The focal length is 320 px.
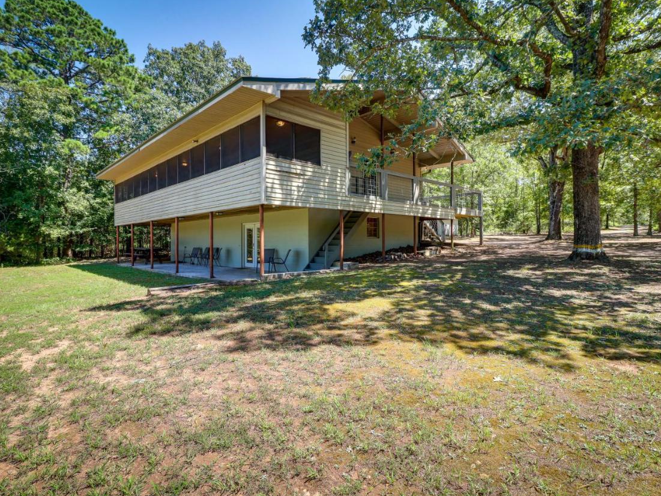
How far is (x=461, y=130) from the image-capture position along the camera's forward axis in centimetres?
953

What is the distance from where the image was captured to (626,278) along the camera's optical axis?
23.6 ft

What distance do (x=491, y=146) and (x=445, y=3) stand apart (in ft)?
82.9

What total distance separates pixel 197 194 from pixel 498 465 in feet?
38.8

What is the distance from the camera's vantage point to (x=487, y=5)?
868cm

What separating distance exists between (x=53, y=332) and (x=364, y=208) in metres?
8.74

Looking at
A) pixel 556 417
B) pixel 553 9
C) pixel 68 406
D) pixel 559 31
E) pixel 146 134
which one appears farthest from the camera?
pixel 146 134

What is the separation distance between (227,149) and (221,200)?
1631 mm

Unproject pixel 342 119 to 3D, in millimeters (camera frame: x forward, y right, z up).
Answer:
(10696, 413, 4327)

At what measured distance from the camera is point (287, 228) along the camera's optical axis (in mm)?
12141

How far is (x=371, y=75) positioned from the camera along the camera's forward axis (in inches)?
358

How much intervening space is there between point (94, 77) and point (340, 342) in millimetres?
29057

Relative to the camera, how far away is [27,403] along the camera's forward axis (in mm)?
2808

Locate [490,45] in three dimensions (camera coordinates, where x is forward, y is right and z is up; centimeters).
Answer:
(821, 416, 525)

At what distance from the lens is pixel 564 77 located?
11528mm

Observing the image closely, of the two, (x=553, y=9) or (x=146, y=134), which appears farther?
(x=146, y=134)

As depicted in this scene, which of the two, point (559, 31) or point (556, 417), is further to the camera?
point (559, 31)

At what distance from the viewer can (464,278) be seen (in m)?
8.00

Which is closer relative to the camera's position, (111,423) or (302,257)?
(111,423)

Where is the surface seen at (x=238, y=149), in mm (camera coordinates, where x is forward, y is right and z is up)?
(9673, -2769, 2967)

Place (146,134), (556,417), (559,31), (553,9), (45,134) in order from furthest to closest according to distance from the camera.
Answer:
(146,134) → (45,134) → (559,31) → (553,9) → (556,417)

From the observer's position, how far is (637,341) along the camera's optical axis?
145 inches

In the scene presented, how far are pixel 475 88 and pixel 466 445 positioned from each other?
11.1 m
